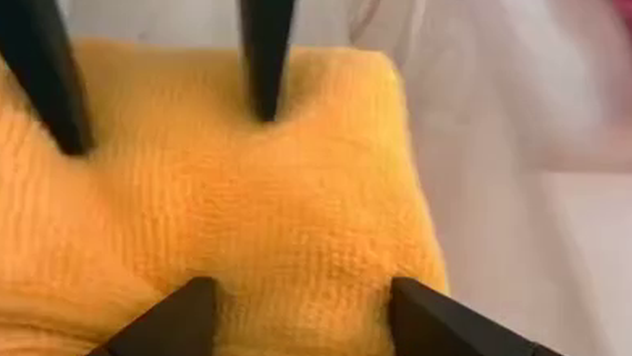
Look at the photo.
Operator: Tell me how far it is between the spot at [631, 235] and the folded orange towel @ [201, 222]. Give it in cm. Answer in a sentence.
Robot: That's roughly 12.1 centimetres.
Operator: whether the folded orange towel @ [201, 222] is farther from the viewer than the spot at [603, 59]
Robot: No.
Operator: Please report the distance between the lens and the spot at [206, 73]. Give it in cm. Tell me briefly.
Robot: Around 12.6 centimetres.
Operator: How far off is the spot at [577, 329] from whoever took this picture, in cm? Tell me briefly.
Robot: Looks like 13.5 centimetres.
Operator: Guess how far the spot at [327, 154] is from the lens. Give it in cm. Answer in a sentence.
Robot: The spot at [327, 154] sits about 11.8 centimetres away.
